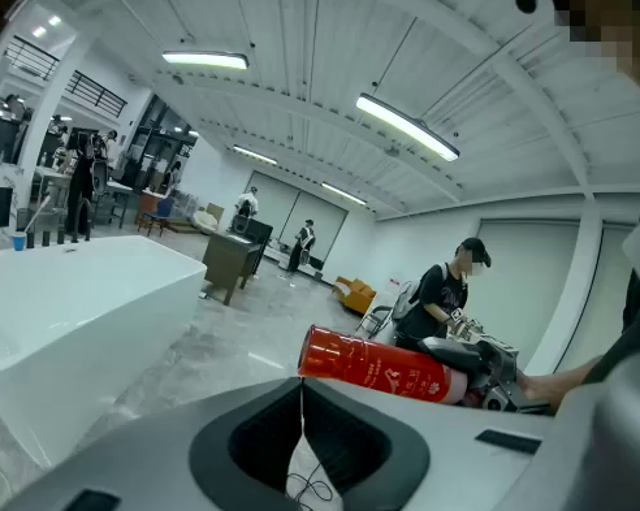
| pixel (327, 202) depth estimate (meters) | 4.88 |
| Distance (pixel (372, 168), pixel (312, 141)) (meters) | 1.25 |
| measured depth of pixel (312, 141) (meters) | 3.64 |
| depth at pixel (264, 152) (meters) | 4.53 |
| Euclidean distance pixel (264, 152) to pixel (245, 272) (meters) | 3.29 |
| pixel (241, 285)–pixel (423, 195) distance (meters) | 3.82 |
